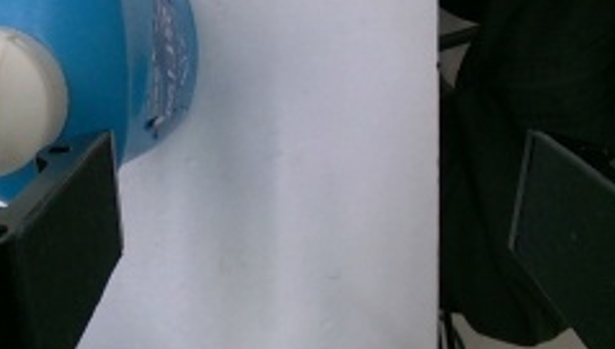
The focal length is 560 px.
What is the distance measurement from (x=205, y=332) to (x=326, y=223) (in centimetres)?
10.0

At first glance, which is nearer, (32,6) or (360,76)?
(32,6)

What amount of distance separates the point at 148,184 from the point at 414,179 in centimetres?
15.2

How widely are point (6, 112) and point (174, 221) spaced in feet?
0.709

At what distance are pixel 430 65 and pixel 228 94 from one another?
11.2 cm

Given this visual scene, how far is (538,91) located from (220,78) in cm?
18.6

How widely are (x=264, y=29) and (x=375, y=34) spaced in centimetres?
6.0

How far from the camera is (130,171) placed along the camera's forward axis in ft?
1.026

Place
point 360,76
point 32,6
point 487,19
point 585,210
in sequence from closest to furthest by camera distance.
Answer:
point 585,210 < point 32,6 < point 360,76 < point 487,19

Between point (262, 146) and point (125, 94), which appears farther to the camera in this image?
point (262, 146)

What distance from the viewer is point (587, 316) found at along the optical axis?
0.296ft

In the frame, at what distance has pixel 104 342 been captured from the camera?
13.27 inches

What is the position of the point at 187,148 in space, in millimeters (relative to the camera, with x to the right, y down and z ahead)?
(-68, -15, 312)

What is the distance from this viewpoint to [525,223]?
11.3cm

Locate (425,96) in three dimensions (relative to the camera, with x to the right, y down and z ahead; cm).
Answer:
(6.4, -4.3, 31.5)

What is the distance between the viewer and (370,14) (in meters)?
0.302

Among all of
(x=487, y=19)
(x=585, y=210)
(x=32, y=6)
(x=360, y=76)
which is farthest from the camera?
(x=487, y=19)

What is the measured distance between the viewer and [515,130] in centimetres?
36.0

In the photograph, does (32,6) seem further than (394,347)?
No

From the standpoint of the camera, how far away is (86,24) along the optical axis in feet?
0.441

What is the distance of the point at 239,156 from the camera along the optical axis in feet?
1.035

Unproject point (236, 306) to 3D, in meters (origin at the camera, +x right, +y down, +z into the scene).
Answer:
(-0.044, 0.079, 0.338)

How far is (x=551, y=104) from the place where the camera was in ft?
1.108
